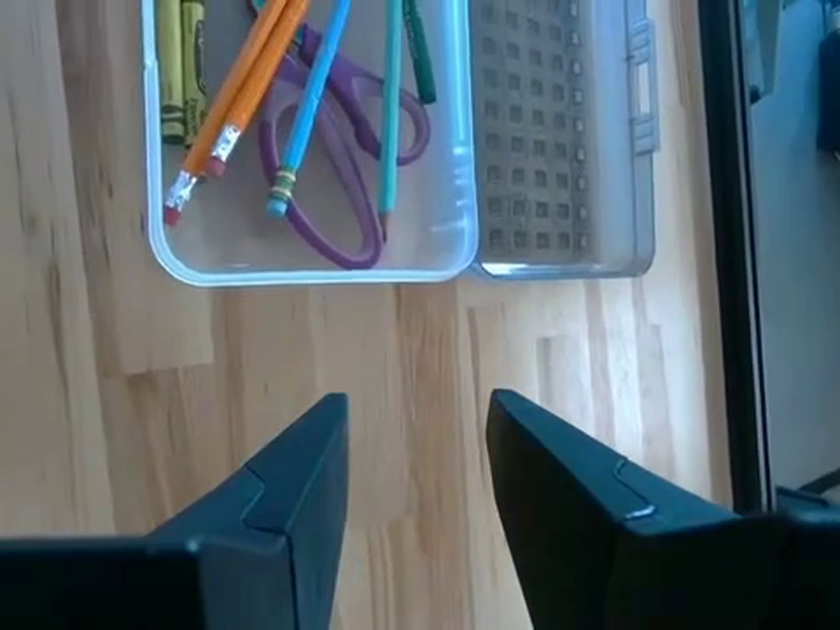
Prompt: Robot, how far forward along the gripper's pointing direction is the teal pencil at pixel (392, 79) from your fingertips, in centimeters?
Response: Roughly 17.6 centimeters.

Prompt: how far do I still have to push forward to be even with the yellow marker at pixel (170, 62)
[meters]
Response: Roughly 0.137 meters.

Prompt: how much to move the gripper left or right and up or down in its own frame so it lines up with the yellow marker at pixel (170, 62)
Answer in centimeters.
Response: Left: 8.1 centimeters, up: 7.1 centimeters.

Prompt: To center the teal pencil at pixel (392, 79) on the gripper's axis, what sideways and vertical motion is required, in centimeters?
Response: Right: 0.5 centimeters, up: 6.6 centimeters.

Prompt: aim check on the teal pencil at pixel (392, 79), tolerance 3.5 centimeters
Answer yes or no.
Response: No.

